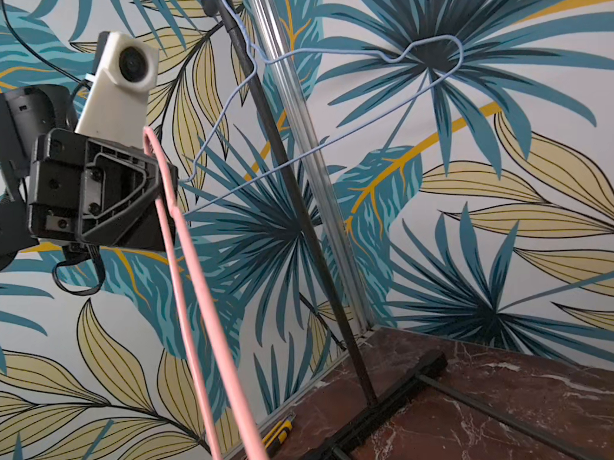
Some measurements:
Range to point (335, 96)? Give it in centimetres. The camera is 81.4cm from point (335, 96).
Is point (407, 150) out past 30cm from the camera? Yes
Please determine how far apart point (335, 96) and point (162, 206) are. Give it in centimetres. Around 63.1cm, point to point.
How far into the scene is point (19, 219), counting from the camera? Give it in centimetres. Its depth is about 28.6cm.
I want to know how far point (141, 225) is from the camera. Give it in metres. Depth: 0.252m.
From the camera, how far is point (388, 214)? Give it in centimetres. 82.5cm from the camera.
